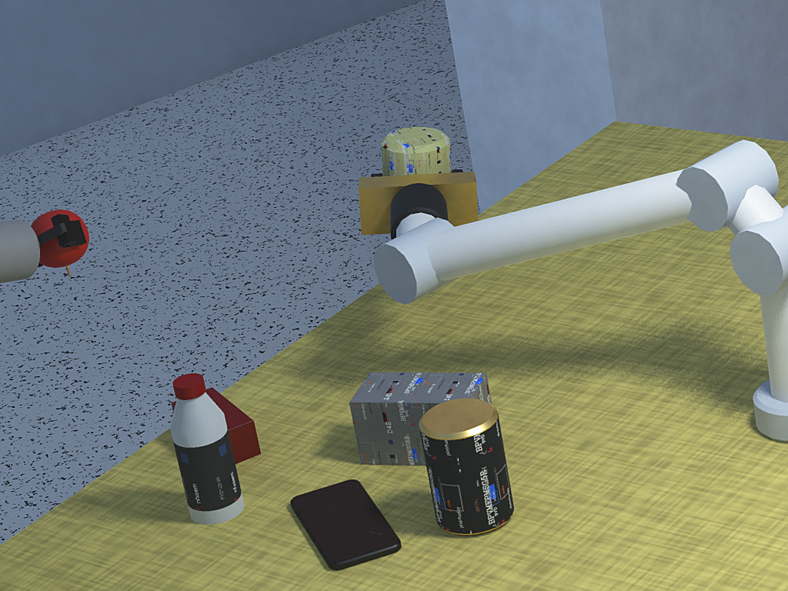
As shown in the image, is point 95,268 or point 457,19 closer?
point 457,19

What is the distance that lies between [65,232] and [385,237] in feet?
8.605

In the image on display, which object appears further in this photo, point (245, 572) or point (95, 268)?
point (95, 268)

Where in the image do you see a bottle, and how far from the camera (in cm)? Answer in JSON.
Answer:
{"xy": [204, 453], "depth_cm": 238.0}

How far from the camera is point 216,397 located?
257.1 centimetres

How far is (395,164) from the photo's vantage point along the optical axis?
2.697m

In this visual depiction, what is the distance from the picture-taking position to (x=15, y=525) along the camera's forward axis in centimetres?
413.8

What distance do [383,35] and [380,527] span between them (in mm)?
3852

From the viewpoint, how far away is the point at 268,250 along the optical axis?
5008 mm

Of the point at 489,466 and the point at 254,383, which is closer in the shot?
the point at 489,466

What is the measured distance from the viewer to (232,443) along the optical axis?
2.507 m

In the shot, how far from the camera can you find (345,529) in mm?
2345

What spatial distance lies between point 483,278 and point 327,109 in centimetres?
290.8

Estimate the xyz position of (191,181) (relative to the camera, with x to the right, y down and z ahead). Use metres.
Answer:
(-0.440, -0.247, 5.421)

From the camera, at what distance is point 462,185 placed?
264.0 centimetres

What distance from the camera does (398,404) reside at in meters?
2.424

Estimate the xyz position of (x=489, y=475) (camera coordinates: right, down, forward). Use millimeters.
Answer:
(87, 166, 2285)

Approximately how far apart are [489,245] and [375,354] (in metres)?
0.293
